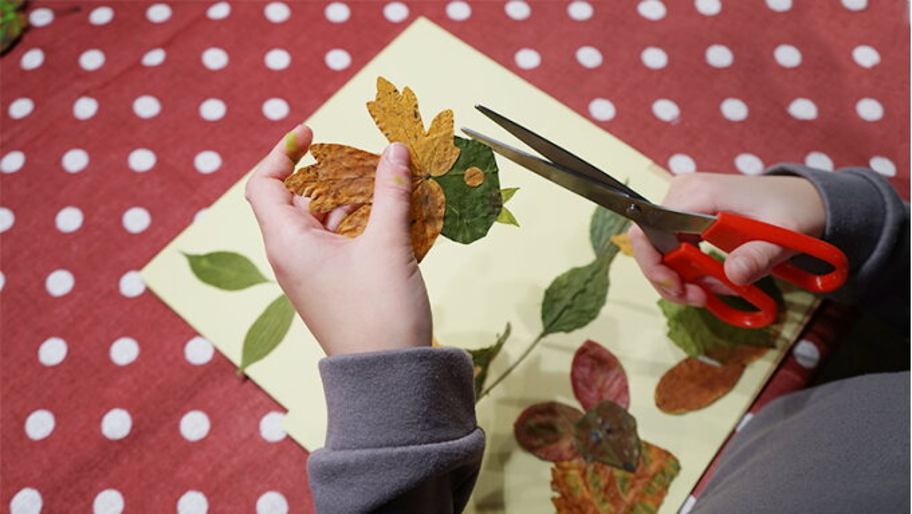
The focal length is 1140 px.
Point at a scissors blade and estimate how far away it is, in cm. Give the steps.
Pixel: (609, 197)
Opposite edges: (464, 130), (700, 232)
Size in the image = √((700 − 464)² + (232 − 130)²) = 257 px
Physical size ≈ 12.6 cm
Depth = focal length × physical size / size in the image = 1140 × 12.6 / 257 = 55.9 cm
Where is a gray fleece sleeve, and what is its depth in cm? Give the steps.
Pixel: (865, 238)
Opposite edges: (837, 171), (907, 332)
Size in the image = √((907 − 837)² + (332 − 171)²) = 176 px
Physical size ≈ 9.5 cm
Depth = focal length × physical size / size in the image = 1140 × 9.5 / 176 = 61.5 cm
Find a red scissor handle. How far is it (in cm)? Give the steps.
Pixel: (786, 239)
Opposite edges: (714, 223), (848, 275)
Size in the image = √((848 − 714)² + (275 − 223)²) = 144 px
Physical size ≈ 7.2 cm
Depth = focal length × physical size / size in the image = 1140 × 7.2 / 144 = 57.0 cm
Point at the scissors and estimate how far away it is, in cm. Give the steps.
Pixel: (675, 226)
Opposite edges: (463, 129), (830, 290)
Size in the image = √((830 − 463)² + (290 − 129)²) = 401 px
Physical size ≈ 19.9 cm
Depth = focal length × physical size / size in the image = 1140 × 19.9 / 401 = 56.6 cm
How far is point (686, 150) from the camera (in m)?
0.706
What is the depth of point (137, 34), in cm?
75.5
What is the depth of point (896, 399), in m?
0.562
